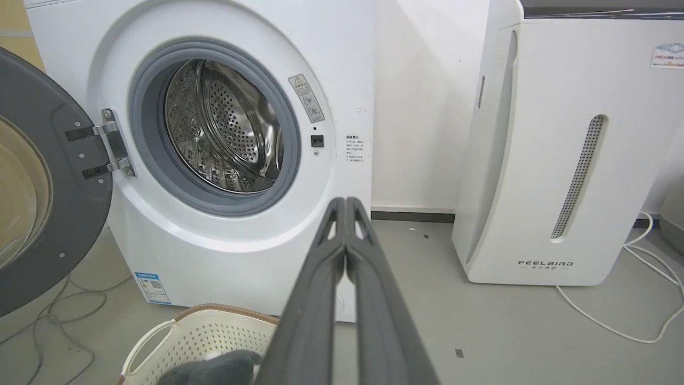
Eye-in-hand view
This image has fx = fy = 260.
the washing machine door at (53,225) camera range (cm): 44
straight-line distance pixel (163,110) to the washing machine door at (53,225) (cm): 29
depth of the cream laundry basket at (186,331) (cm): 53
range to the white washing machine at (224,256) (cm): 59
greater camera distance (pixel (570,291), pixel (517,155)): pixel (570,291)
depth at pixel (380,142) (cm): 96
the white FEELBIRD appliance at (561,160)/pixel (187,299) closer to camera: white FEELBIRD appliance at (561,160)
